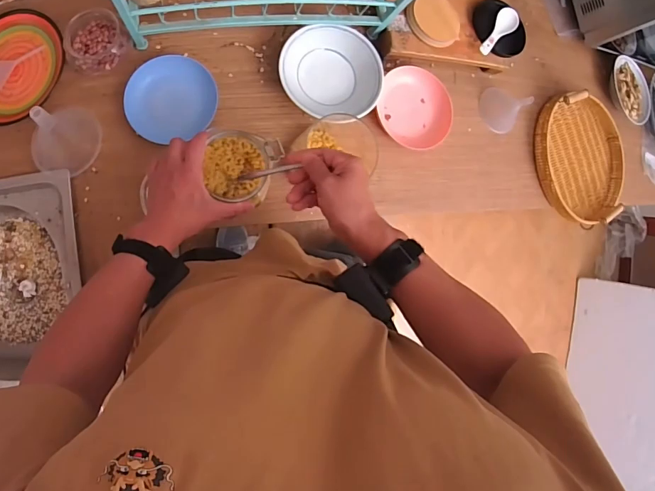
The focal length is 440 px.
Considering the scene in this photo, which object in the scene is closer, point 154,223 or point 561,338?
point 154,223

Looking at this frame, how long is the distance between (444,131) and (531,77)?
0.29 m

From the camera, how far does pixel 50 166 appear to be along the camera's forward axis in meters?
0.57

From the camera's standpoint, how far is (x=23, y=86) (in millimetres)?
561

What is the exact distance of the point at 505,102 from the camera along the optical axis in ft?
2.60

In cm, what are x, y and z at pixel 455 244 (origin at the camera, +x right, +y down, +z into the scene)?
(53.7, -0.7, 178.5)

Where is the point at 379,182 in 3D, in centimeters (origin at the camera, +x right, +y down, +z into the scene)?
(8.8, -10.4, 72.5)

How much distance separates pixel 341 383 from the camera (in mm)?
287

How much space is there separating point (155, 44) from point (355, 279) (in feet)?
1.62

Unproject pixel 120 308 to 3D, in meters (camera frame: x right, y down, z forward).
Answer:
(-0.214, 0.067, 0.420)

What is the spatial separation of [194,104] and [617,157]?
0.96 meters

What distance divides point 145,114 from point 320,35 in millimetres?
301

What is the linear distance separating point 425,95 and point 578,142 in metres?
0.42

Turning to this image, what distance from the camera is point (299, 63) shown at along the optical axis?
25.45 inches

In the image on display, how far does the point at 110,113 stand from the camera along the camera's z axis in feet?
2.00

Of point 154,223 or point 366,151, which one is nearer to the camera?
point 154,223

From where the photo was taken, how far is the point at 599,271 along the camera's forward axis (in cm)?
218.6

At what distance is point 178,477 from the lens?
19.4 cm

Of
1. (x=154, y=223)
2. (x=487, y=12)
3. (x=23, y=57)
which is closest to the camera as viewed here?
(x=154, y=223)

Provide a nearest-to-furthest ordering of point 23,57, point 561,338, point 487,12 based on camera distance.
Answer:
point 23,57
point 487,12
point 561,338

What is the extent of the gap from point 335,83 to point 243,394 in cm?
54.9

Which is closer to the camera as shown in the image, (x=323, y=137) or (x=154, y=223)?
(x=154, y=223)

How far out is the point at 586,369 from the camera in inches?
79.11
